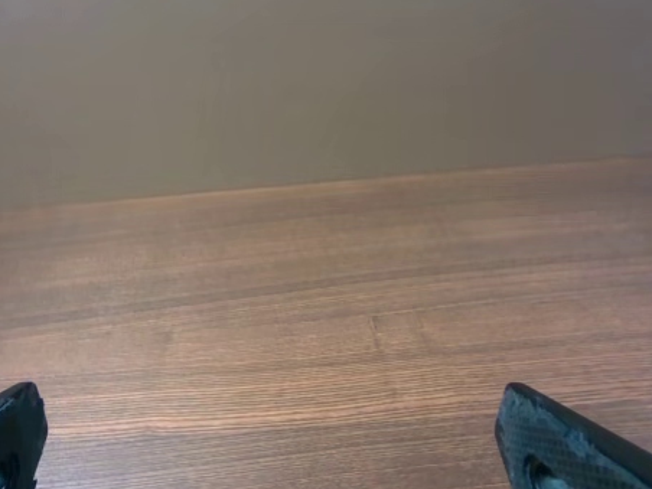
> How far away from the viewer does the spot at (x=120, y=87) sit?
52.9 centimeters
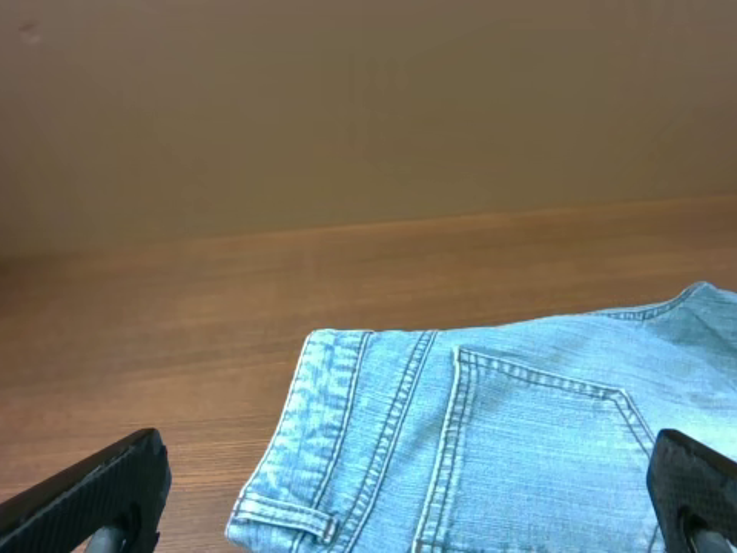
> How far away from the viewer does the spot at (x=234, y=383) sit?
39.4 centimeters
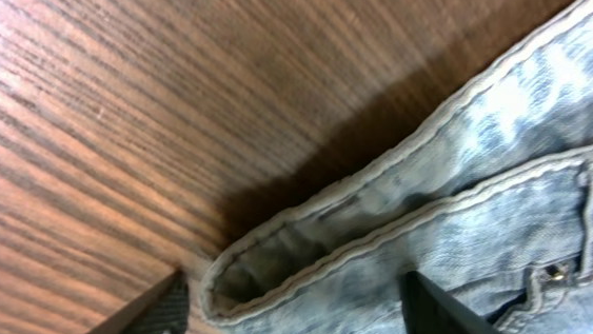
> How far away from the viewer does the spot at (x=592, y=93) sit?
7.1 centimeters
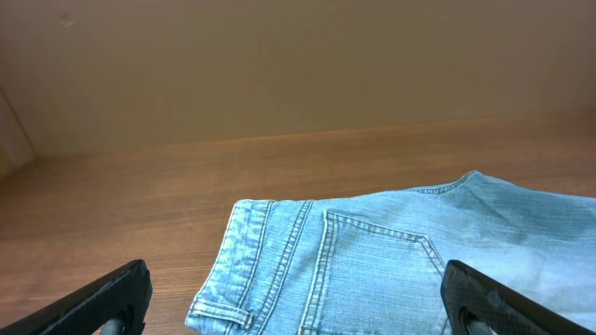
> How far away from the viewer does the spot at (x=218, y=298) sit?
24.7 centimeters
